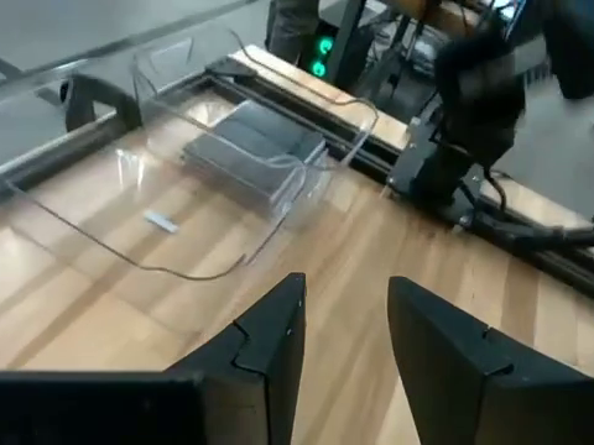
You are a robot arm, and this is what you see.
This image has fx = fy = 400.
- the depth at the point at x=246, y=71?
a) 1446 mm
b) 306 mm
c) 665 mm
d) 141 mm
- c
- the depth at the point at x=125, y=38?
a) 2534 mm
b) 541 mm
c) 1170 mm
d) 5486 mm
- a
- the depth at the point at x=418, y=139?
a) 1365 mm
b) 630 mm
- b
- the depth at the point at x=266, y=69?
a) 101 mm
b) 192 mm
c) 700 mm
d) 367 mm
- c
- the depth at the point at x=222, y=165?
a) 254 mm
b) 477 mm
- b
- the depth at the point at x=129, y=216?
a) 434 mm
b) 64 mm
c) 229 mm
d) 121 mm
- a
